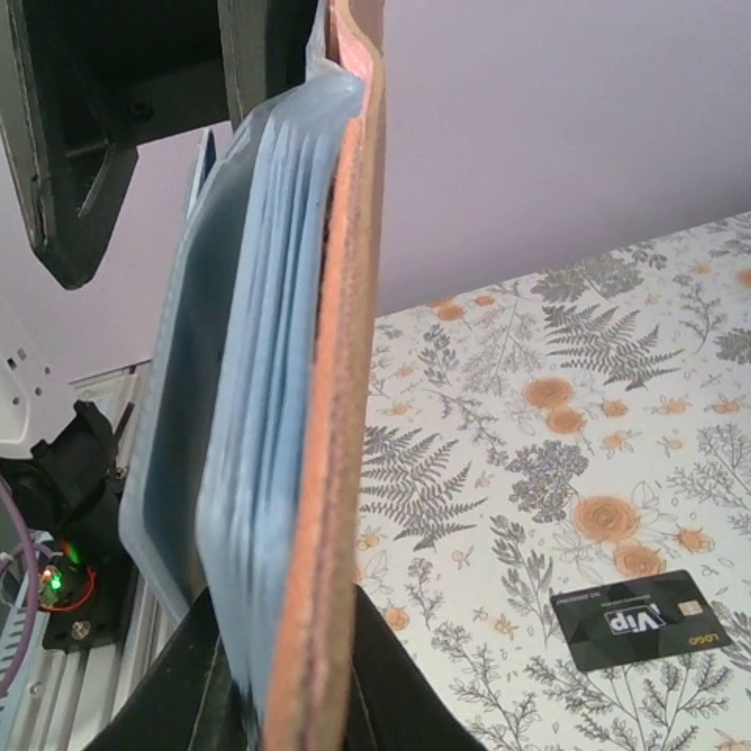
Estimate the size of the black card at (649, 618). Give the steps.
Physical size ≈ 8.5 cm
Opposite edges: (565, 635), (710, 606)
Size in pixels = √((710 - 565)² + (635 - 606)²) = 148 px
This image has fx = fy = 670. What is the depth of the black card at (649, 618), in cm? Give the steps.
Depth = focal length × physical size / size in pixels = 670 × 8.5 / 148 = 38.5 cm
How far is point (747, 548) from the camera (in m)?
0.416
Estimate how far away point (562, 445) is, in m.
0.533
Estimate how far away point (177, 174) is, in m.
0.719
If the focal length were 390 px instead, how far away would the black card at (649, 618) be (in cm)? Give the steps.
Depth = focal length × physical size / size in pixels = 390 × 8.5 / 148 = 22.4 cm
